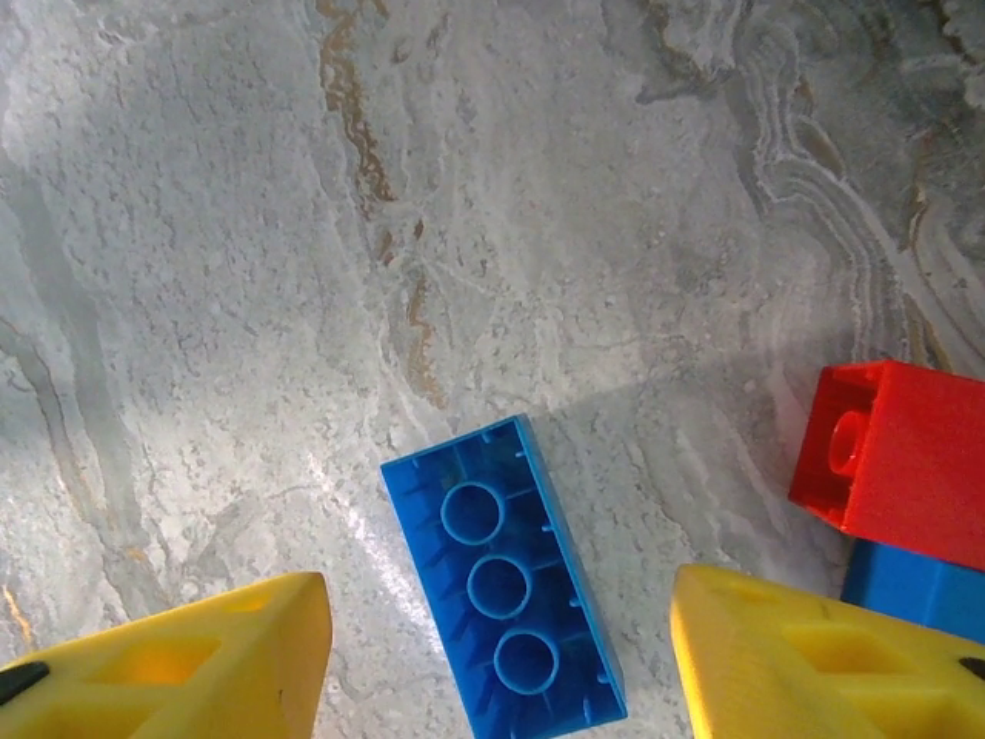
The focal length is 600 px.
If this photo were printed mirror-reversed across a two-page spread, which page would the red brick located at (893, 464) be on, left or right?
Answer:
Left.
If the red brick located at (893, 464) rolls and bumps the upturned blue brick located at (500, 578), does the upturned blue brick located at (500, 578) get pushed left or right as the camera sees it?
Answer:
Left.
